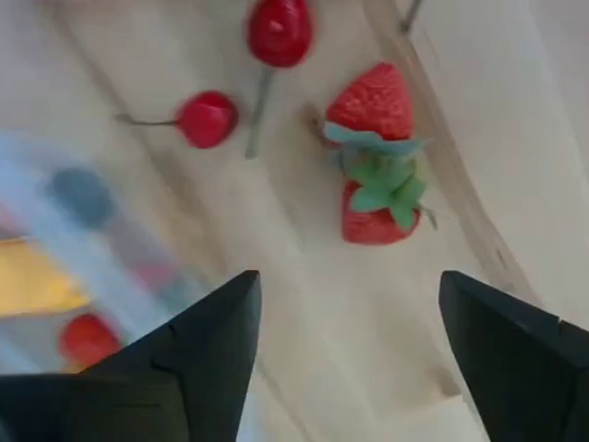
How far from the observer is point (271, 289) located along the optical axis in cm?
19.7

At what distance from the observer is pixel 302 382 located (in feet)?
0.698

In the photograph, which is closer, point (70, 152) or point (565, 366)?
point (565, 366)

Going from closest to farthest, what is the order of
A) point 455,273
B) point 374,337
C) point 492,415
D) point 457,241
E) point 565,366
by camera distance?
point 565,366, point 492,415, point 455,273, point 457,241, point 374,337

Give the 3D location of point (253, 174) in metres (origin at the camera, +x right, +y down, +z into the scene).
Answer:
(-0.018, -0.021, 0.181)

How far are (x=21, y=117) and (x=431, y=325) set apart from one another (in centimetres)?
21.3

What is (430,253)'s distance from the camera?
181mm

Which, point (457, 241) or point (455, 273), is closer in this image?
point (455, 273)

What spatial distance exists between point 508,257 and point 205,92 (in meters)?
0.150

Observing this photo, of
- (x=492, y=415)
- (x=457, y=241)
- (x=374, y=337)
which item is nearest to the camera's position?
(x=492, y=415)

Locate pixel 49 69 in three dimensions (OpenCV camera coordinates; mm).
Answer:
(-104, -65, 177)

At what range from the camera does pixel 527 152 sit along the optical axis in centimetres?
16.2

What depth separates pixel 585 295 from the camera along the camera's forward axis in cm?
17.7

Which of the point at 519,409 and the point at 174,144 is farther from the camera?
the point at 174,144

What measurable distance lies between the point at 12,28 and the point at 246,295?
0.167 metres

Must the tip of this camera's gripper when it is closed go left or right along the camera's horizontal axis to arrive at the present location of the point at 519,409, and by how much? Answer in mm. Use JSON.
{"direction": "right", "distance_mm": 23}

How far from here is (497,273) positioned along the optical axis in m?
0.180

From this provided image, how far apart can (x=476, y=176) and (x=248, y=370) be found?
0.421ft

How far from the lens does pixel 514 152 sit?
0.533 ft

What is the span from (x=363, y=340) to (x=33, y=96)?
0.620ft

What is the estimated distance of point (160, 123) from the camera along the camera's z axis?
179 millimetres

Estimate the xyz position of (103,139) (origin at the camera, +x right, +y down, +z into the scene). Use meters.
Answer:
(-0.085, -0.036, 0.184)

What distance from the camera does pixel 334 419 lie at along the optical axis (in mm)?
218

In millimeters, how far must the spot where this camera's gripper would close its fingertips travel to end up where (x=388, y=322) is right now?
97

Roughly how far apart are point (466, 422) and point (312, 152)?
16.6 cm

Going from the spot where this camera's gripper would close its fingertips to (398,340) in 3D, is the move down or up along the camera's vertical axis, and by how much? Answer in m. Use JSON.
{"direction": "down", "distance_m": 0.041}

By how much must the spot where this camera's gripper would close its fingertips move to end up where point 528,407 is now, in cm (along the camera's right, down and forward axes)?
(2.3, 1.5, -4.0)
